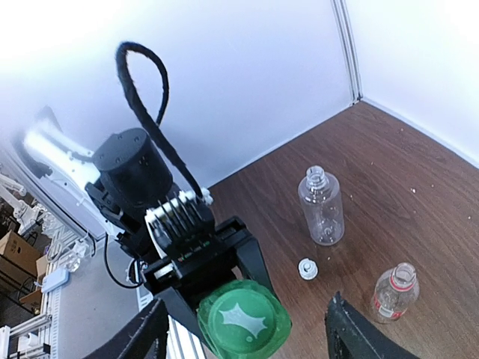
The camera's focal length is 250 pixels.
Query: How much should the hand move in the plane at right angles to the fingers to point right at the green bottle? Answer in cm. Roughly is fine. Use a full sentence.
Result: To aim the arm at the green bottle, jog it 0 cm to the left and 3 cm down.
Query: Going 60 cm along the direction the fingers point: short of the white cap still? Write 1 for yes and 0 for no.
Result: 0
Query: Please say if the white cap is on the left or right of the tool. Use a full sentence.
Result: To grasp the white cap, the jaws have to slide right.
